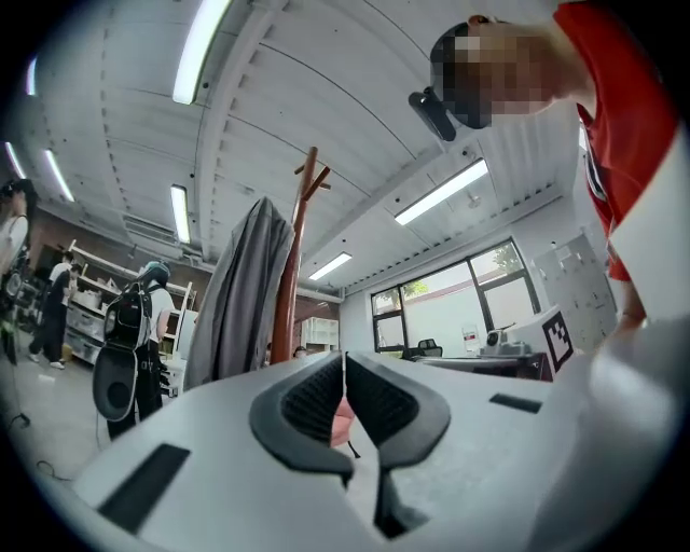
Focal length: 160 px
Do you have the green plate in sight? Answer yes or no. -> No
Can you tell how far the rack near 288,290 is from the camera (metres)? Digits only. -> 0.27
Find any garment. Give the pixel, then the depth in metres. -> 243,290, 0.22 metres
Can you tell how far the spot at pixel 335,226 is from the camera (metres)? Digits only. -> 2.59
